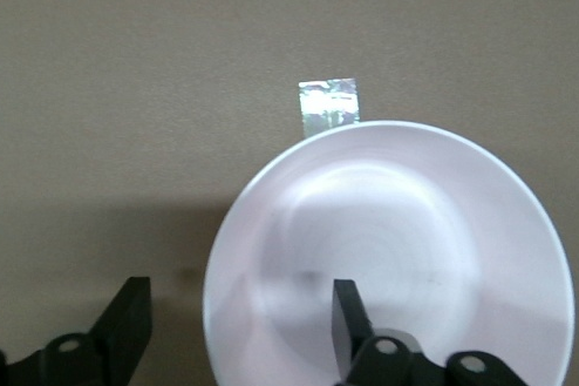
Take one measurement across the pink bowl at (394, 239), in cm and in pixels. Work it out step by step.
True size ~ 11.9 cm
Edge pixels: (209, 262), (567, 262)
Apparent size = 567 - 209 = 358 px
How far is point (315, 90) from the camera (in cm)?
19.4
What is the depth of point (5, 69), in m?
0.195
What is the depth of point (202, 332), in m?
0.186
